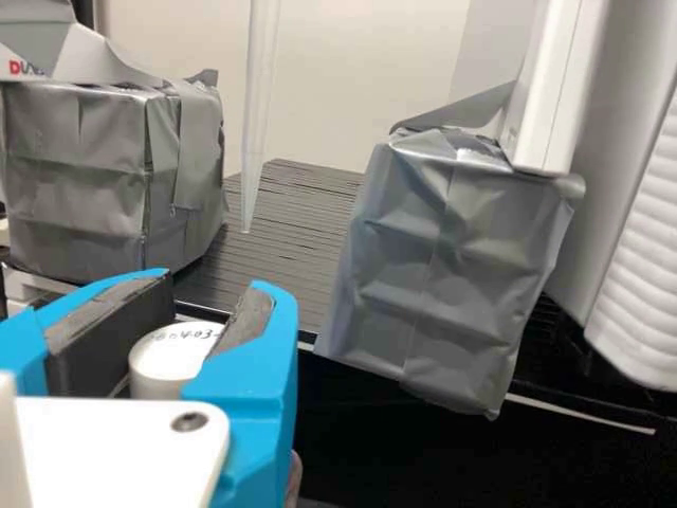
the point at (380, 315) depth from viewpoint = 21.9 cm
the point at (650, 72) depth = 19.0 cm
which farther the point at (182, 239) or the point at (460, 307) = the point at (182, 239)
nearer item, the point at (561, 273) vs the point at (174, 272) = the point at (561, 273)
